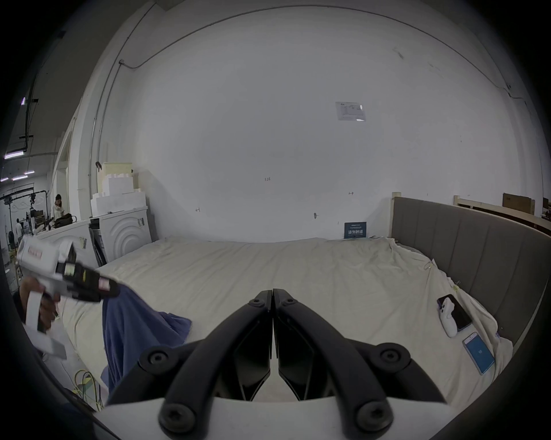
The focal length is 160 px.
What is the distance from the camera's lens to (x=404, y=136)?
2.998 ft

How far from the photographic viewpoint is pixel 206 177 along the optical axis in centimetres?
125.0

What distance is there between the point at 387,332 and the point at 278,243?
908 millimetres

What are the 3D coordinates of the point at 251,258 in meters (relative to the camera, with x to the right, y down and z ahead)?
(-0.135, 0.216, 0.895)

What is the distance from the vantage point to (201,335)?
36.0 centimetres

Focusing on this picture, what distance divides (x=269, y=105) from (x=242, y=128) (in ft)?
0.899

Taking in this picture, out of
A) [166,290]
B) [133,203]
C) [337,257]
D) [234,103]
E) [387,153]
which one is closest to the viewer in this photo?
[166,290]

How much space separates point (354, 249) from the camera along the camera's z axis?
0.878 meters

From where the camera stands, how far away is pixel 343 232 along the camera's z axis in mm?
1155

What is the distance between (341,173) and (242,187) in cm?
74.6

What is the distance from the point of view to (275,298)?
0.306 ft

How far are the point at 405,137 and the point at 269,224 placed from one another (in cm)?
132.6

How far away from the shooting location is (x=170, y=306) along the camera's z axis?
46.2cm

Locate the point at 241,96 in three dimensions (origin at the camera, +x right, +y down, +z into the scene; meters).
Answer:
(-0.278, -1.019, 1.067)

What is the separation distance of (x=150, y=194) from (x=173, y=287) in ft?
4.382

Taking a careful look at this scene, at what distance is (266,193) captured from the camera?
47.17 inches

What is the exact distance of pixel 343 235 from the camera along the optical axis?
116.0 cm

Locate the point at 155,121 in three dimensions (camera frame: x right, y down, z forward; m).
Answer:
(-1.294, -1.068, 1.226)

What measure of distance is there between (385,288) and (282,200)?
2.906ft

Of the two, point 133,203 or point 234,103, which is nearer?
point 234,103

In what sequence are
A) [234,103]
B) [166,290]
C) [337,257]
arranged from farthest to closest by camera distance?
[234,103], [337,257], [166,290]

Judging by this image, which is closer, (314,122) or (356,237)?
(314,122)
